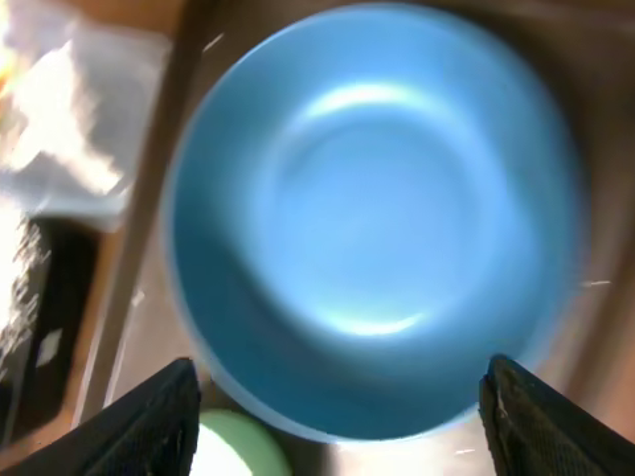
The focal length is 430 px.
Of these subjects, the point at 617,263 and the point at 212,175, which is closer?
the point at 617,263

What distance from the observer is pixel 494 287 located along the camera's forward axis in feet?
0.661

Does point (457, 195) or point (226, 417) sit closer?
point (457, 195)

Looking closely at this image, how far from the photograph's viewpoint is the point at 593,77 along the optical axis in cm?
19.5

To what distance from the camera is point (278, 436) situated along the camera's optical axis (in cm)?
26.6

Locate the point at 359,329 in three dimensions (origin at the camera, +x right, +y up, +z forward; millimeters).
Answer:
(23, -51, 239)

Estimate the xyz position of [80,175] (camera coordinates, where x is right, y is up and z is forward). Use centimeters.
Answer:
(-17.3, 4.6, 31.8)

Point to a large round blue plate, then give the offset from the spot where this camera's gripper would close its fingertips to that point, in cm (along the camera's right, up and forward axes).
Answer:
(371, 217), offset (2.7, 4.6, 14.3)

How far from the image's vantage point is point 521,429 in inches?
2.92

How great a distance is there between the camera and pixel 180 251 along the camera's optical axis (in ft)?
0.787

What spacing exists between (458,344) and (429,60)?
0.444 ft

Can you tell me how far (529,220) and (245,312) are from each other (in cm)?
16.1

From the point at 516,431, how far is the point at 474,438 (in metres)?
0.162

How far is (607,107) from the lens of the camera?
0.630 ft

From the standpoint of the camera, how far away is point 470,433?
217 millimetres

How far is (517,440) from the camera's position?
0.248 ft

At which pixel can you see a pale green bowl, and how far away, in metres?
(224,454), 0.232 metres

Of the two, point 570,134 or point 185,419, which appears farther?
point 570,134
